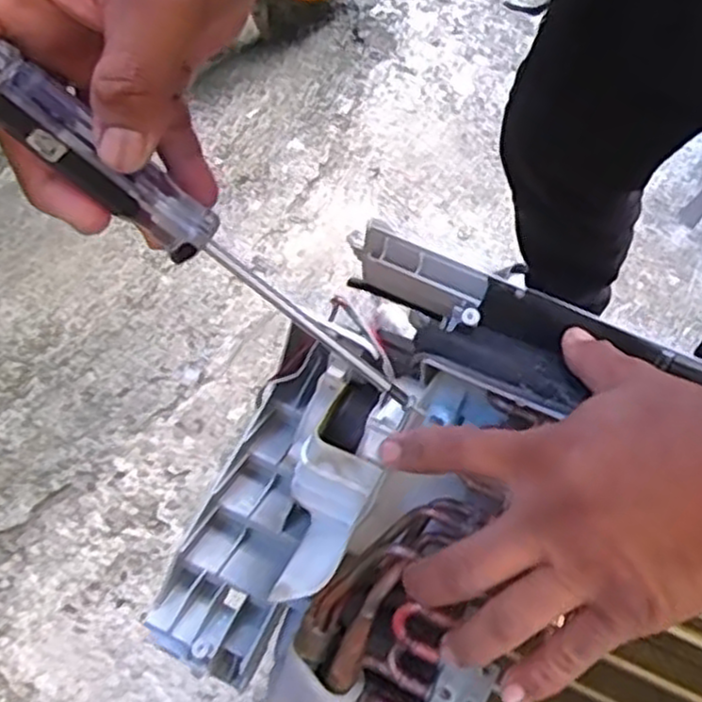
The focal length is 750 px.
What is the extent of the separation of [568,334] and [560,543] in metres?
0.128

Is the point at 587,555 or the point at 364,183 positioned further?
the point at 364,183

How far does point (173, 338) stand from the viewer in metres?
1.163

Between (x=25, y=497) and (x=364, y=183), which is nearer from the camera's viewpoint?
(x=25, y=497)

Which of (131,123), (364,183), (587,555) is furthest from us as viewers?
(364,183)

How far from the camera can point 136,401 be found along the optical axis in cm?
114.4

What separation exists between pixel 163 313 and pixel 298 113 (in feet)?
1.458

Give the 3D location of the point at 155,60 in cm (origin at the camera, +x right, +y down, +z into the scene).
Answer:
(-6.7, -10.1, 25.8)

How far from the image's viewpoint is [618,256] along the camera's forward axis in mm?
841

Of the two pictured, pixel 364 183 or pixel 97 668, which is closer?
pixel 97 668

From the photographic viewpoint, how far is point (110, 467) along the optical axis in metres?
1.108

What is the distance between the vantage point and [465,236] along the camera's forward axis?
119.2cm

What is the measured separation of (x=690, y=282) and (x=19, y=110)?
1.063 metres

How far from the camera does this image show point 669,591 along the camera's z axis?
0.292 m

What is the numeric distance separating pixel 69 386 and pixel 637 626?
1.035m

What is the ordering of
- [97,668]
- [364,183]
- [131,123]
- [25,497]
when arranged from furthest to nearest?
[364,183]
[25,497]
[97,668]
[131,123]

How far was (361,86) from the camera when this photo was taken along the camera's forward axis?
1.352 meters

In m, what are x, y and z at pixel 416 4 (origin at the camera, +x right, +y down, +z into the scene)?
(0.129, -0.685, 1.403)

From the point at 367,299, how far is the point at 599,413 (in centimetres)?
84.7

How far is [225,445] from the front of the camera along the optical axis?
110.0 centimetres

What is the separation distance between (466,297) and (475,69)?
1042 mm

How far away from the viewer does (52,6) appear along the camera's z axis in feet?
0.859

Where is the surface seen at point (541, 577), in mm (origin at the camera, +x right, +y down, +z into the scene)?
(80, 93, 316)
